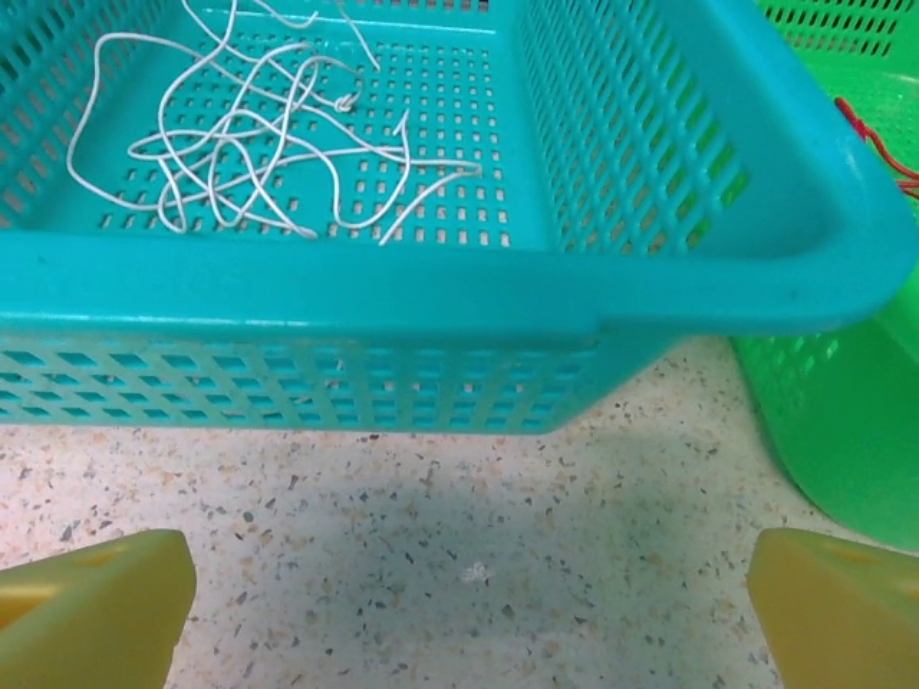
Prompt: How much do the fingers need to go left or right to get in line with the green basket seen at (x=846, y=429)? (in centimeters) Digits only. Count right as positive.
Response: +9.9

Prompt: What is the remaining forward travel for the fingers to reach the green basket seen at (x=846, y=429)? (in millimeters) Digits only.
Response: 53

